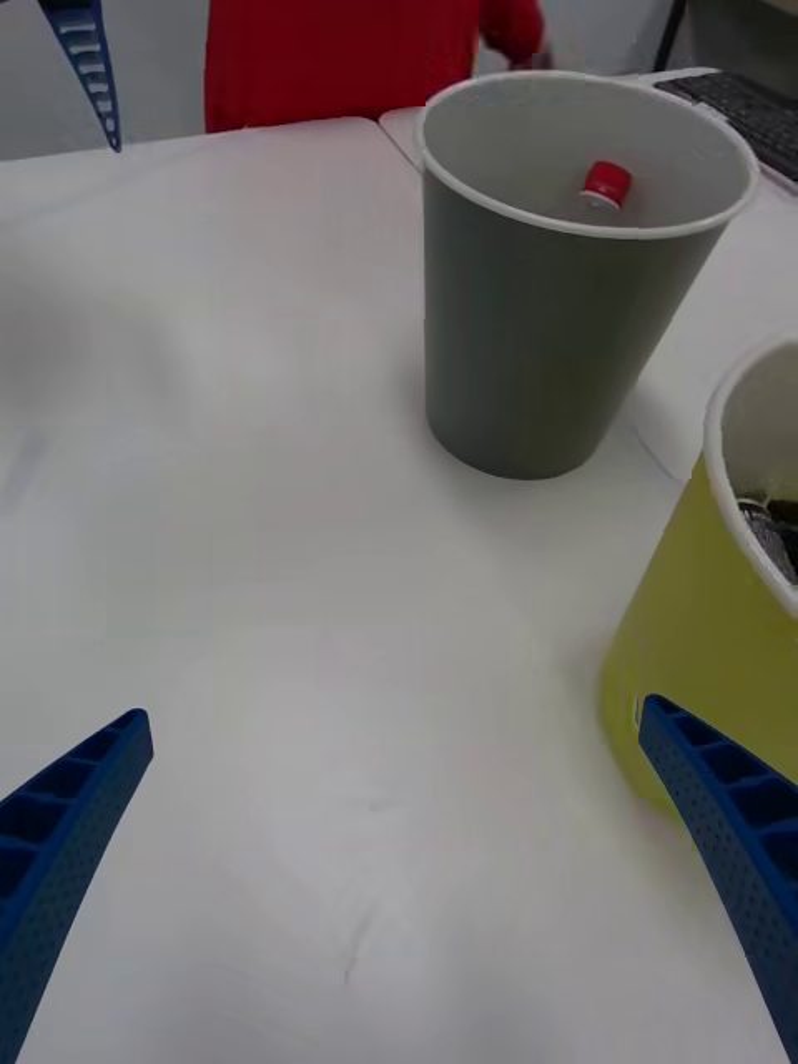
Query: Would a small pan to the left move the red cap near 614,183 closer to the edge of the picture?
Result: Yes.
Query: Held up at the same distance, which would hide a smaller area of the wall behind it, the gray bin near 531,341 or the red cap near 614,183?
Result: The red cap.
